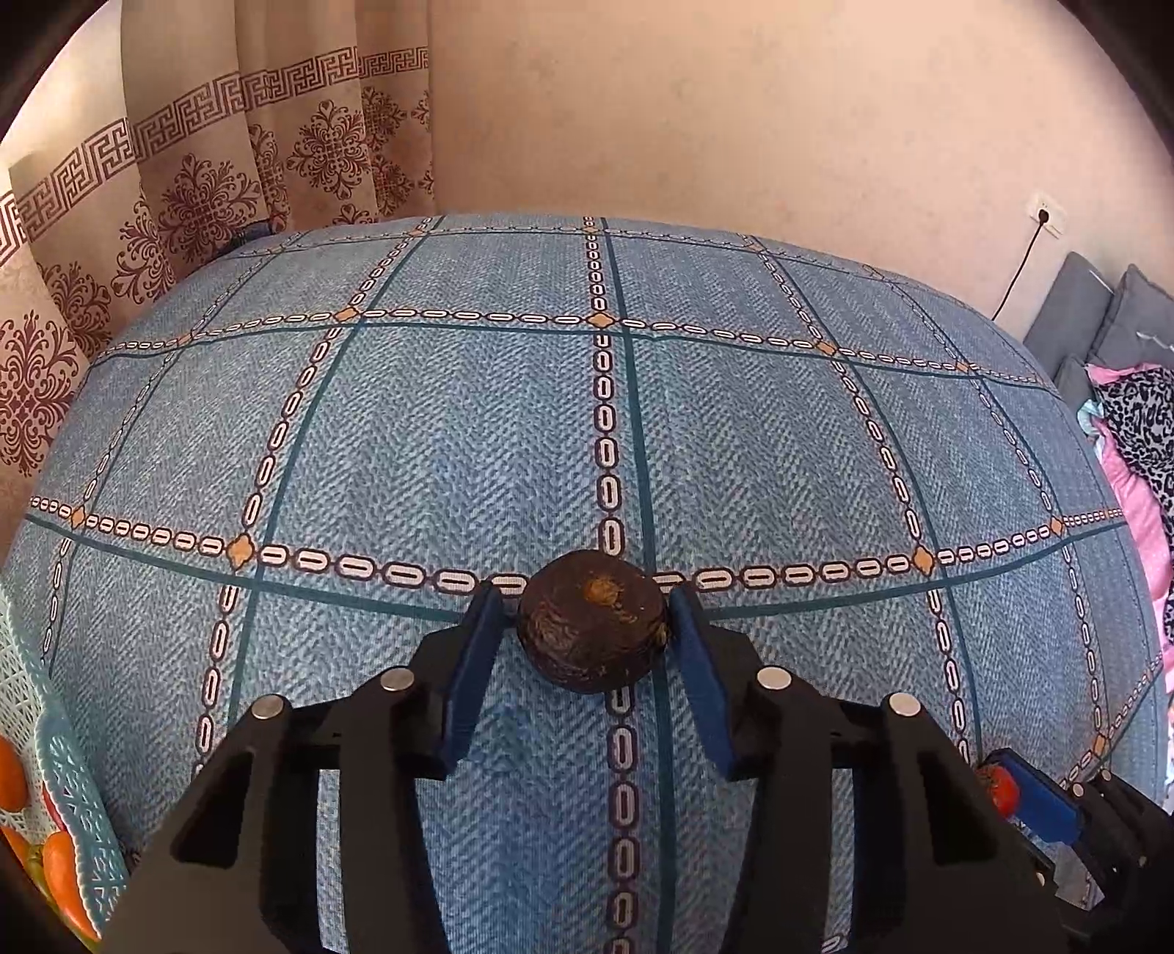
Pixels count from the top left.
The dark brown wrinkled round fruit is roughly 0.037 metres across.
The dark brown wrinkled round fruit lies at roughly 0.102 metres from the camera.
